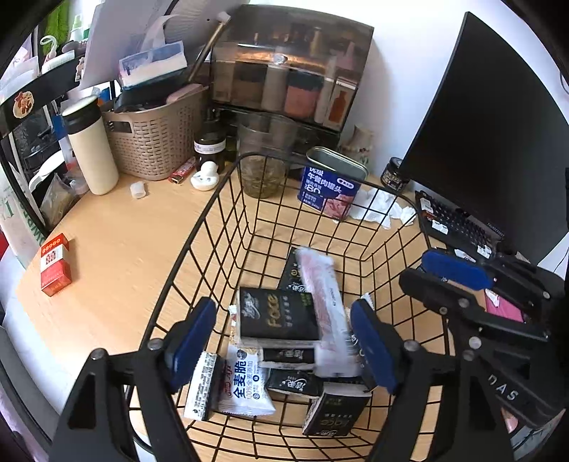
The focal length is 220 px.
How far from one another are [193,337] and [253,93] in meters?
0.349

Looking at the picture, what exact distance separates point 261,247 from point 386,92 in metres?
0.393

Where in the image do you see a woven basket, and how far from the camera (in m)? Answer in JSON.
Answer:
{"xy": [156, 139], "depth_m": 0.268}

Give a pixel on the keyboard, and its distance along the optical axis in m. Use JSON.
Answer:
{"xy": [458, 227], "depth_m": 0.380}

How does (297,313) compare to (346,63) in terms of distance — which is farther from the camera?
(346,63)

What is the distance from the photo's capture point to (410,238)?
361 mm

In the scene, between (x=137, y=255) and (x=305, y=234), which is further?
(x=305, y=234)

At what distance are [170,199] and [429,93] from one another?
21.03 inches

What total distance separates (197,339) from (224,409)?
118 mm

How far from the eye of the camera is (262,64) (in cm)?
25.0

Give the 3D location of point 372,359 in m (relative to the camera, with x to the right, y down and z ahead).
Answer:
(0.039, 0.050, 0.078)

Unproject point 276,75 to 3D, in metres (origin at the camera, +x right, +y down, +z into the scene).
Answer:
(-0.007, -0.252, 0.260)

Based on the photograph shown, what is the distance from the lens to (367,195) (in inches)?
14.30

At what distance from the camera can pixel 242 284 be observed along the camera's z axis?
0.255m

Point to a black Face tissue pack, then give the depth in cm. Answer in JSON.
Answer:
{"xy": [277, 313], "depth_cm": 15.3}

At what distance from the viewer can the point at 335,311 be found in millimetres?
200

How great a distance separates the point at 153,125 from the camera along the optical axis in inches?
9.70

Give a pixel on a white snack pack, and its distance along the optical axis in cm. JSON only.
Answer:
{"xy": [242, 383], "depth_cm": 15.1}

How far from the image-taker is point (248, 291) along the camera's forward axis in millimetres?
158

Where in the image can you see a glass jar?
(263, 160)

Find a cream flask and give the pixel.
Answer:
(90, 145)

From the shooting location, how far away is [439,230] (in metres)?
0.367

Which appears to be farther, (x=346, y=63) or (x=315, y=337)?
(x=346, y=63)
